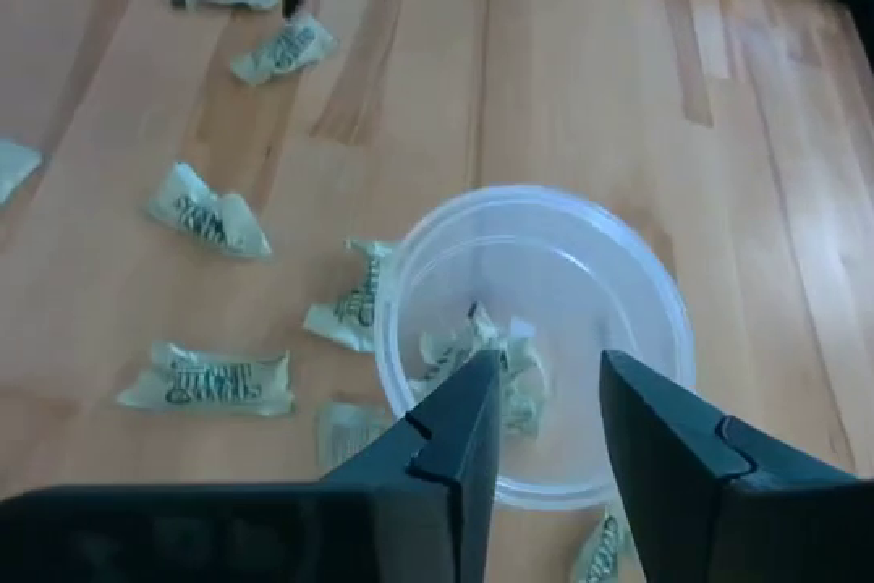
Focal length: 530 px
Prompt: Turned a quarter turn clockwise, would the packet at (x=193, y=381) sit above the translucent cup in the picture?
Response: yes

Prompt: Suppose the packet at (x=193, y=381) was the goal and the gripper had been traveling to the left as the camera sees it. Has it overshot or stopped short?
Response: stopped short

